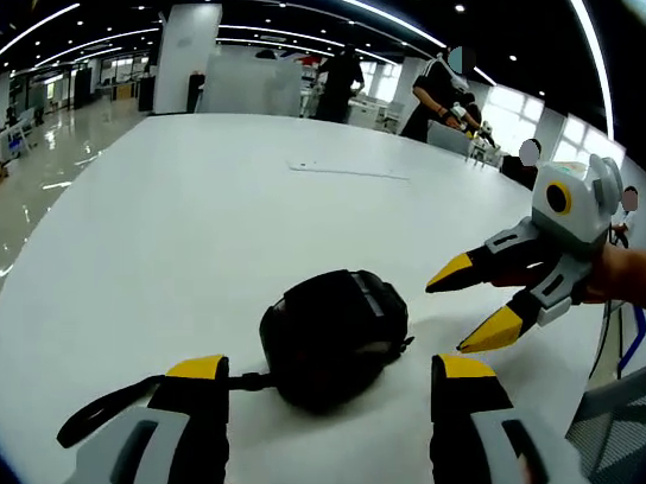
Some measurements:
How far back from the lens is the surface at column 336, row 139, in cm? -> Somewhere near 78.7 cm.
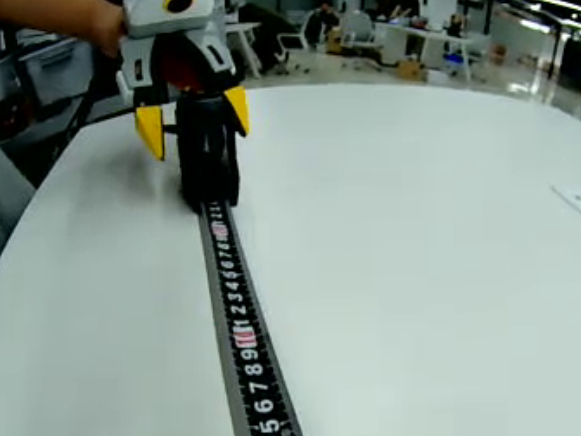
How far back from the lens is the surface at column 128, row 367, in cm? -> Somewhere near 17.0 cm.
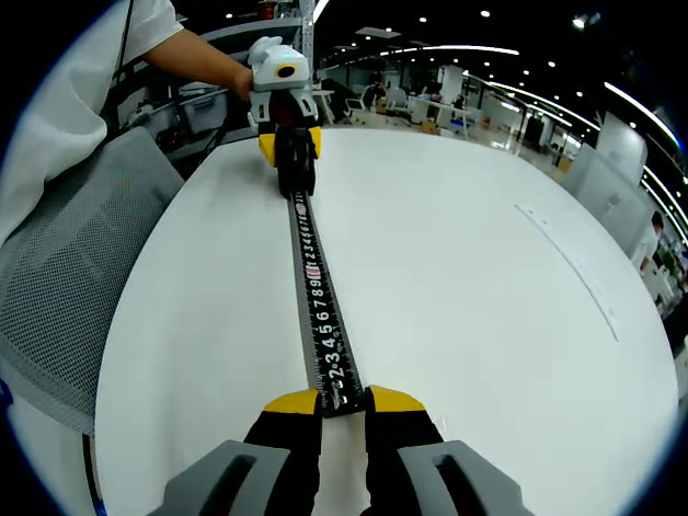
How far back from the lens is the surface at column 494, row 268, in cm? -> Somewhere near 20.5 cm.
